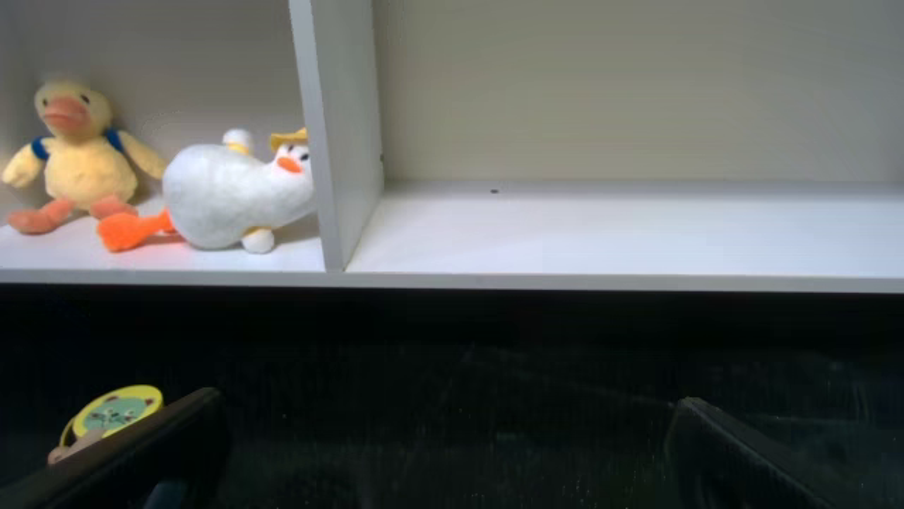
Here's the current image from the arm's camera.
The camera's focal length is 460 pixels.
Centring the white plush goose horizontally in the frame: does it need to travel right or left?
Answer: right
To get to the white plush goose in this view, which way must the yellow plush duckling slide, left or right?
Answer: right
